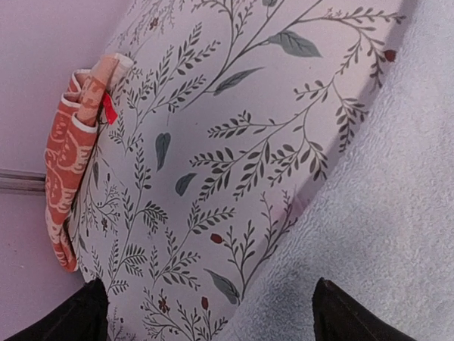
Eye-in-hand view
Along the tool's up/down axis, how far is the towel at (73, 136) from the gripper's pointing line?
=> up by 0.7 centimeters
Robot, how far forward along the gripper's axis is the towel at (73, 136) from your fingertips?
=> about 18.5 centimeters
How far left/right must the TCP travel to sit in line with the towel at (73, 136)?
=> left by 15.3 centimeters
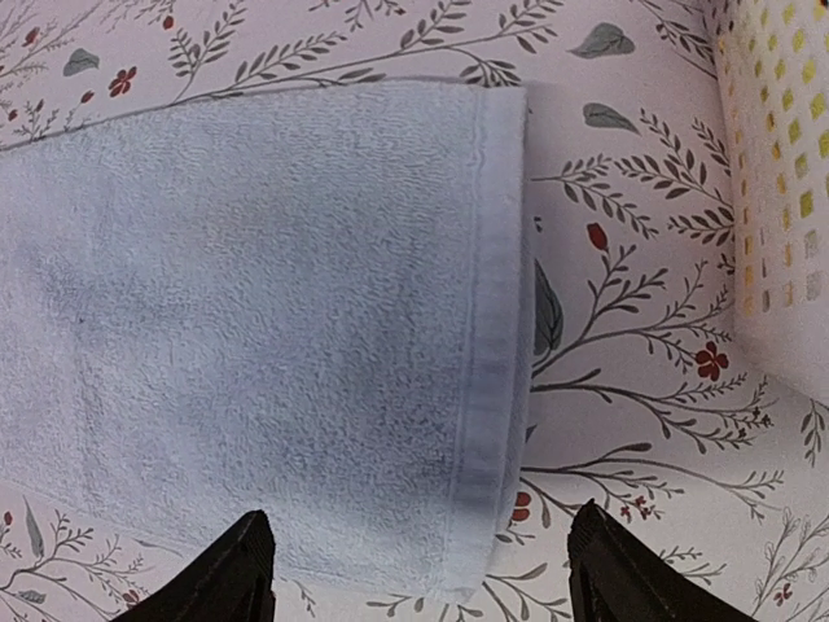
Along the tool's up/down axis, how far is the blue towel at (266, 297) from the gripper's pointing line?
=> up by 2.9 centimeters
Robot, how far forward along the gripper's axis is the blue towel at (266, 297) from your fingertips?
=> about 7.0 centimeters
How far left/right must the TCP travel to sit in line with the blue towel at (266, 297)?
=> left by 5.2 centimeters
